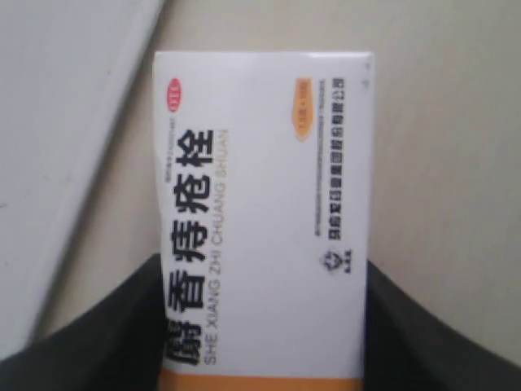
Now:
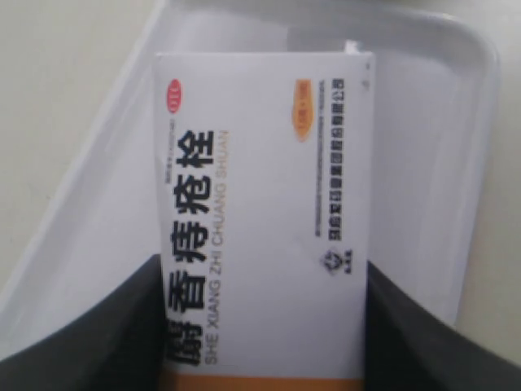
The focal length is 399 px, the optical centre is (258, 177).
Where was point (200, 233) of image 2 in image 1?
moved
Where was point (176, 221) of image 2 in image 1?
moved
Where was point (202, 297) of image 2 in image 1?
moved
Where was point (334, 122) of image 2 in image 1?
moved
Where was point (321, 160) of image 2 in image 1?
moved
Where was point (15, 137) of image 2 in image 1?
out of view
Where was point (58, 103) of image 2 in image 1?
out of view
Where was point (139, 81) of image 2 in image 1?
out of view
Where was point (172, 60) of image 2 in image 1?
moved
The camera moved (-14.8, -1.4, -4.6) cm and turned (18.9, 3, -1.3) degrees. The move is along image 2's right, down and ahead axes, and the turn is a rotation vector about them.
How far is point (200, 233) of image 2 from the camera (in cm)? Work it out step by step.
Same point in image 1: it moved, so can't triangulate
Estimated depth ≈ 9.2 cm
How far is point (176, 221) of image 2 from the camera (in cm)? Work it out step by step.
Same point in image 1: it moved, so can't triangulate
Estimated depth ≈ 9.2 cm
